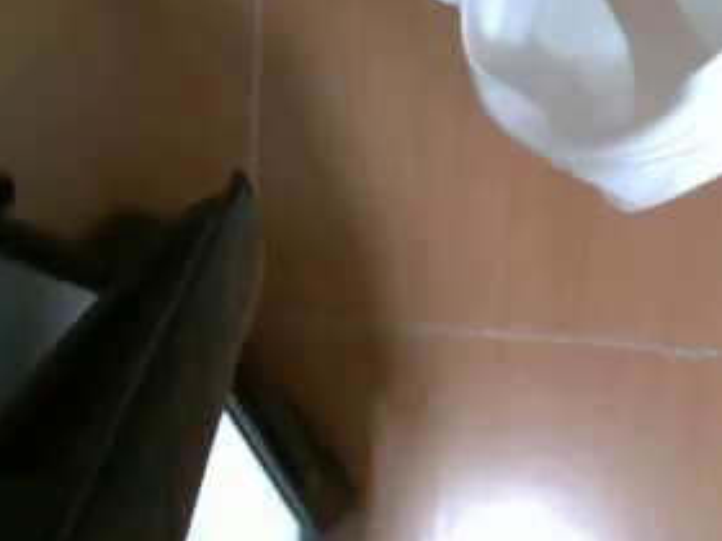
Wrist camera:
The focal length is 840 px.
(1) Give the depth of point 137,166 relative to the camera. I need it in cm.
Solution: 78.5
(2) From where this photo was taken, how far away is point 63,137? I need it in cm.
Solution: 79.7
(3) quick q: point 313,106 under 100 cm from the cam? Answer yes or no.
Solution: Yes.
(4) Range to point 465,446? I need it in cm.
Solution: 74.4
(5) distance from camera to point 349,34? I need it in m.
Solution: 0.730
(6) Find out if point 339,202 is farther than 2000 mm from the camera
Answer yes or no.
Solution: No.
